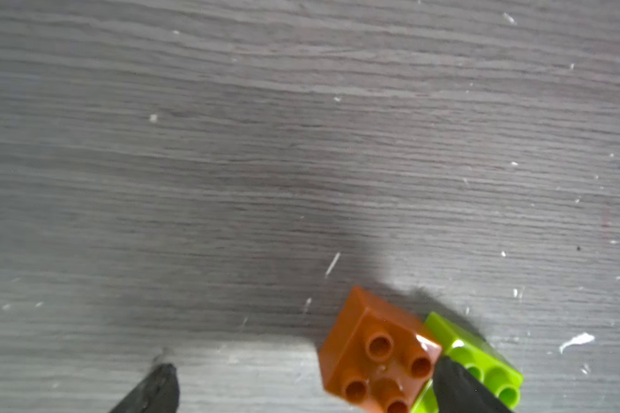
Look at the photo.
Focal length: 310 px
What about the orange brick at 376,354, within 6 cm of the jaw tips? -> yes
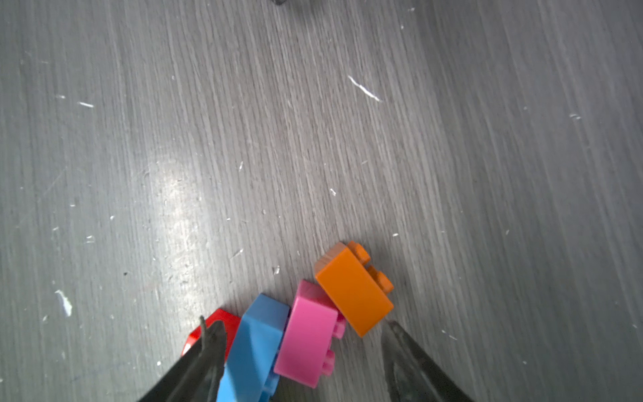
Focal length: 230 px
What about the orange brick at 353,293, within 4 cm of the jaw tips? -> yes
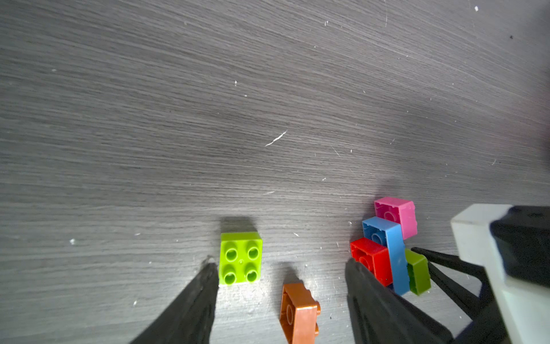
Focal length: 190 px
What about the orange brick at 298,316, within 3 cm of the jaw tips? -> no
